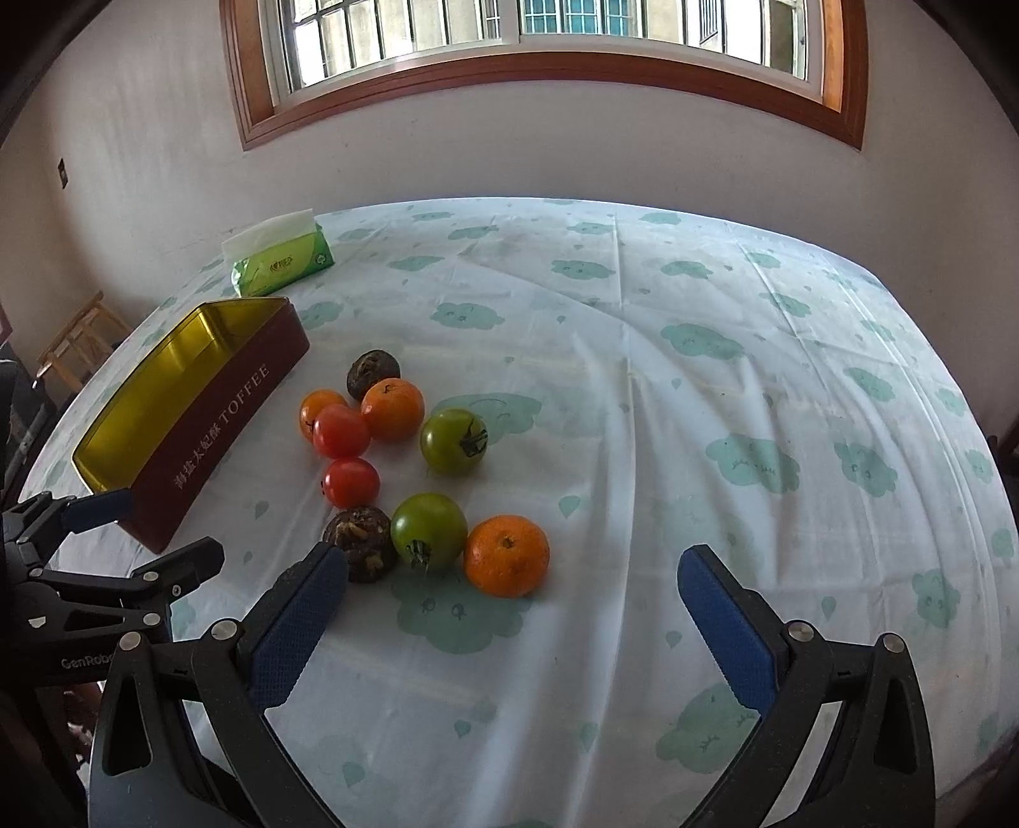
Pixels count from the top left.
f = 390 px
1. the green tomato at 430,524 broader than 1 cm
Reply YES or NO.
YES.
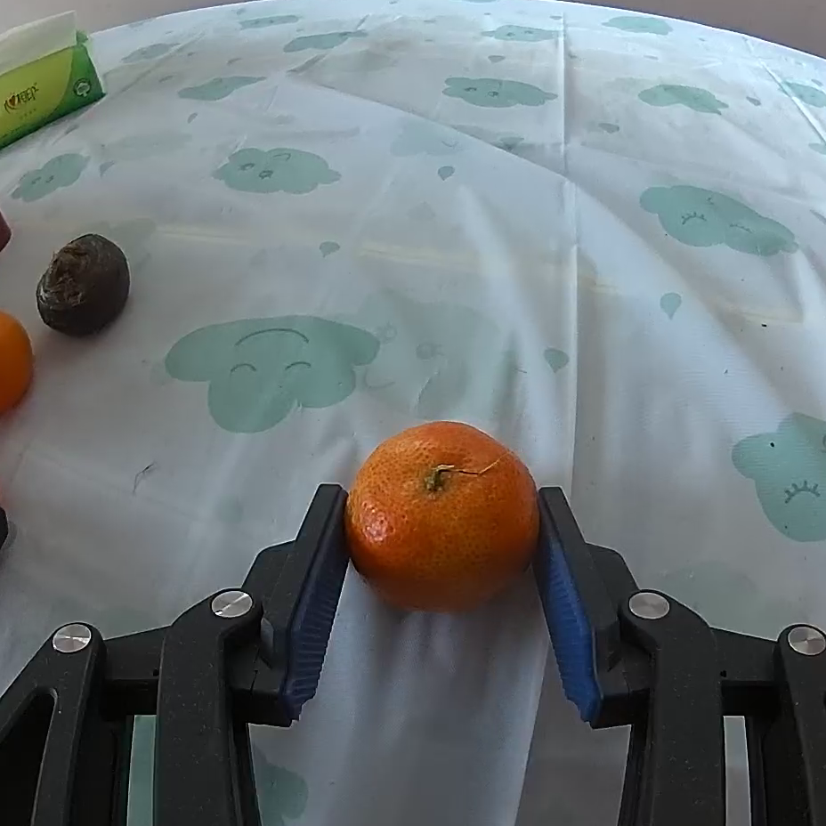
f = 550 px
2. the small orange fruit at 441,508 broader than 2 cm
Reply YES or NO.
YES.
